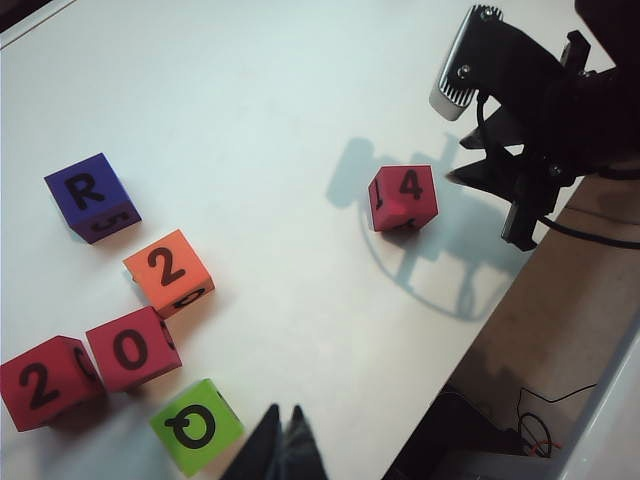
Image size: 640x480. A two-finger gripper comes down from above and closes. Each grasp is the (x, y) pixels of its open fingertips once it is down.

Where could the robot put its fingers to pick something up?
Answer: [[56, 221], [137, 184]]

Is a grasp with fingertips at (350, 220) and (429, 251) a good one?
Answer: No

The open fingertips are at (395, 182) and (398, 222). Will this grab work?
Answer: No

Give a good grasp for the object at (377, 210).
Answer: [[367, 172], [431, 232]]

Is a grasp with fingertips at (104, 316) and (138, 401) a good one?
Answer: Yes

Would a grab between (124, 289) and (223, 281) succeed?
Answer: Yes

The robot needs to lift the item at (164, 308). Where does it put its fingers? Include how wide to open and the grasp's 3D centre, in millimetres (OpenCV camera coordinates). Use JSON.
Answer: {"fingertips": [[110, 312], [194, 361]], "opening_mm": 81, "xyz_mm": [-148, 81, 383]}

